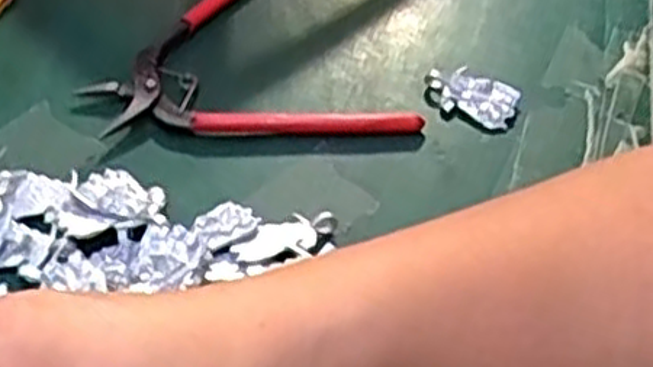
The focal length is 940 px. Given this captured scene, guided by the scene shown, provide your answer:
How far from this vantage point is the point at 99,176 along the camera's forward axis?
384 mm

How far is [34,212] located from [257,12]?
0.15 metres

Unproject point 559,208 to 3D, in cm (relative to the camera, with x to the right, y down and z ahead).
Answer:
(7.3, 0.8, 29.4)

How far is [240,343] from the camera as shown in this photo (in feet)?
0.78

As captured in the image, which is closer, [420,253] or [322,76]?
[420,253]

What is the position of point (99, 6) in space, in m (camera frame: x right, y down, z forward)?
(-0.113, -0.088, 0.476)

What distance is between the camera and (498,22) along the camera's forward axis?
466mm

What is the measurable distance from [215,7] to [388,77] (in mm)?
94

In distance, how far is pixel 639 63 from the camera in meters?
0.45

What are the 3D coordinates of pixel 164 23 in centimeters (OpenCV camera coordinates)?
(-7.7, -7.6, 45.6)

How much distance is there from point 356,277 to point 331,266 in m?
0.01

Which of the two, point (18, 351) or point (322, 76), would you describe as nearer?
point (18, 351)

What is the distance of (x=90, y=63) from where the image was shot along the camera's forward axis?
1.453 ft

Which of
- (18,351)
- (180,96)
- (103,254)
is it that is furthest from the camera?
(180,96)

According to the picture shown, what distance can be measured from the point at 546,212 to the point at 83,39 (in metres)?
0.26

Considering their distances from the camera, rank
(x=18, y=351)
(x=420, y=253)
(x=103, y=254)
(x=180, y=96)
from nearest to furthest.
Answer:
1. (x=18, y=351)
2. (x=420, y=253)
3. (x=103, y=254)
4. (x=180, y=96)

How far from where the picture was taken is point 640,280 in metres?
0.28

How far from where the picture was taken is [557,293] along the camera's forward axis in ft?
0.91

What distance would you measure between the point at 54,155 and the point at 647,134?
0.862 feet

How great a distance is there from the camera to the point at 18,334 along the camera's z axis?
0.22 metres

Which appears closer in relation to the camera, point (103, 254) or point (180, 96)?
point (103, 254)

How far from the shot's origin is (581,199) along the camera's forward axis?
0.30m

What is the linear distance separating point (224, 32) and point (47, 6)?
92mm
